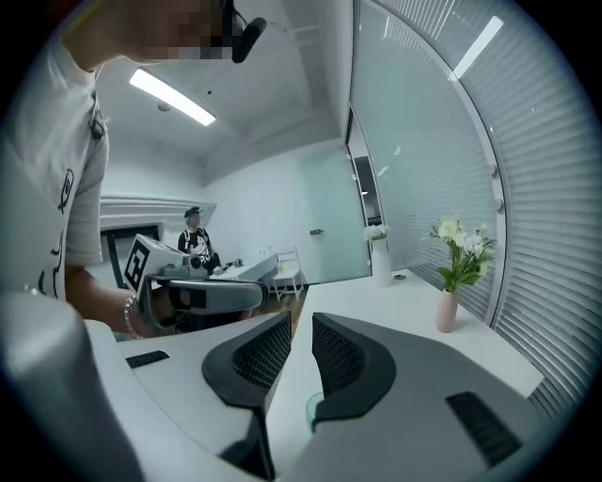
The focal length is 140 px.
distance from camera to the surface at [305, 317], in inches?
21.3

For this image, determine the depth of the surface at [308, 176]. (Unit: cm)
216.7

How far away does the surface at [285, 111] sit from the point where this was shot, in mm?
2094

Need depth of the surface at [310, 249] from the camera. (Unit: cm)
233.4

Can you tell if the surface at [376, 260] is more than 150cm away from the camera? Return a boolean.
False

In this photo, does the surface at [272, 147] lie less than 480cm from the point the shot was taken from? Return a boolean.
True

